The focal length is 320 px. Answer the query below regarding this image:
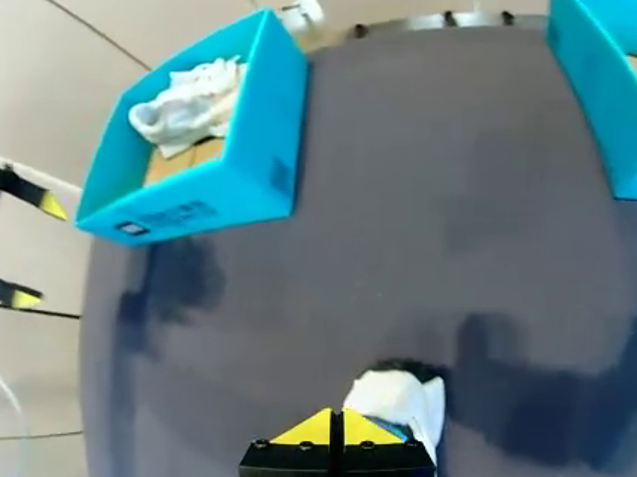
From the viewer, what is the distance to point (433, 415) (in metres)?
0.241

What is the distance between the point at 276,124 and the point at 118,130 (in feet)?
1.256

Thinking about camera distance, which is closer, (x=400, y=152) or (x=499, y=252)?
(x=499, y=252)

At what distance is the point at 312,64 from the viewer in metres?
0.491

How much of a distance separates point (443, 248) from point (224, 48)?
465 mm

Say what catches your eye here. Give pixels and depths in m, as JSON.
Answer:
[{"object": "sneaker", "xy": [406, 398], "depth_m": 0.204}]

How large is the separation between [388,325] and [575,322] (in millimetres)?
207

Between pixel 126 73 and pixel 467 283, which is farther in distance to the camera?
pixel 126 73

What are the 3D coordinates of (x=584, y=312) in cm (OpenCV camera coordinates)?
(27.5, 6.2, 23.3)

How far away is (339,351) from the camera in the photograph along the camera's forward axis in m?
0.325

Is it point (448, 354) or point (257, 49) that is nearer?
point (448, 354)

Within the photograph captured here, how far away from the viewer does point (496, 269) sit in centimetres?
28.7

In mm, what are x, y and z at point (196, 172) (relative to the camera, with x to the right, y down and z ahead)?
(-122, -70, 295)

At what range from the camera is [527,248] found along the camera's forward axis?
0.916 ft

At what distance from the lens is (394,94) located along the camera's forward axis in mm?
404

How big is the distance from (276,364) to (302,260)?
130 millimetres

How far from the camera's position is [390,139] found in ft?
1.257

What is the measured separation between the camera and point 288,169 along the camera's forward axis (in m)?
0.399
